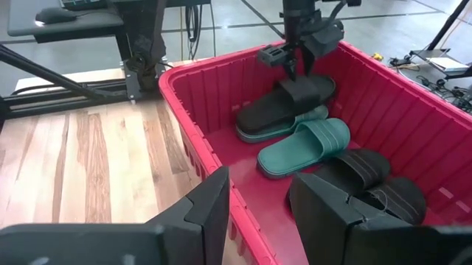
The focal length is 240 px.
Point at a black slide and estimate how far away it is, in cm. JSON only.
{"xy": [296, 98], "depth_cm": 54.5}
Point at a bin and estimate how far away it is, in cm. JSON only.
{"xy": [405, 124], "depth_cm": 48.5}
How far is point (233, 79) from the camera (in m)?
0.550
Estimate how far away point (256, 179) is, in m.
0.542
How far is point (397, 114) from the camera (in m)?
0.493
